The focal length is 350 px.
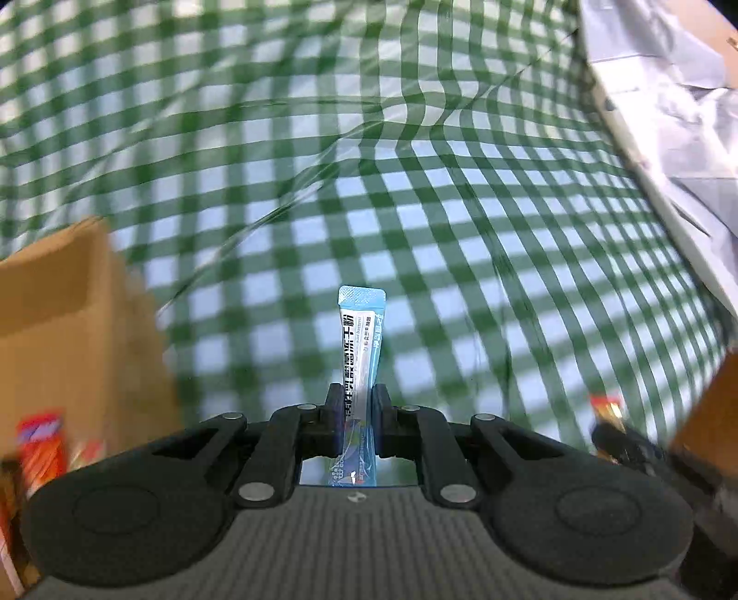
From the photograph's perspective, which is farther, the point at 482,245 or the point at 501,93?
the point at 501,93

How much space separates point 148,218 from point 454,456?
0.409 metres

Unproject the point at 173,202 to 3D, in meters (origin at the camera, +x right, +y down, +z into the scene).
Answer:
(-0.221, -0.125, 0.353)

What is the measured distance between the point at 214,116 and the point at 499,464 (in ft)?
1.385

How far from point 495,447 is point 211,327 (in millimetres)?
283

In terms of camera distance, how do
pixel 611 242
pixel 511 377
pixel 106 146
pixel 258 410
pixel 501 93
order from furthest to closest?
pixel 501 93, pixel 611 242, pixel 106 146, pixel 511 377, pixel 258 410

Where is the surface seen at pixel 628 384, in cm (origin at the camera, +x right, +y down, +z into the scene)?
(31.7, 9.0, 30.3)

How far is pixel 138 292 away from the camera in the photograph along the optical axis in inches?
10.80

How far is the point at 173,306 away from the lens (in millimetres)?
306

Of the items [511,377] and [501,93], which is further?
[501,93]

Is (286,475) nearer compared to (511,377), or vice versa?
(286,475)

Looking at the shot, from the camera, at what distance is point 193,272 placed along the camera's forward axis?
1.058 ft

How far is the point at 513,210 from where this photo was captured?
404 millimetres

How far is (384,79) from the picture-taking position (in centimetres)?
38.9

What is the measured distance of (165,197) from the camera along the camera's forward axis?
0.352 metres

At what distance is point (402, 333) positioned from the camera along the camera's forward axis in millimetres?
314

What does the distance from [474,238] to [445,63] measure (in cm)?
27.9

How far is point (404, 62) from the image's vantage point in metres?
0.385

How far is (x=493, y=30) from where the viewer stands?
38.6 centimetres

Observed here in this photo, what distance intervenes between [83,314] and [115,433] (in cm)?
17.9

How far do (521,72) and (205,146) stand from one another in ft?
1.717

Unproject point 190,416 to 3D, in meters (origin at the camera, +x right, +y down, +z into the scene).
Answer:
(-0.145, 0.093, 0.259)

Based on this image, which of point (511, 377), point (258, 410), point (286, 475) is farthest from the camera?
point (511, 377)
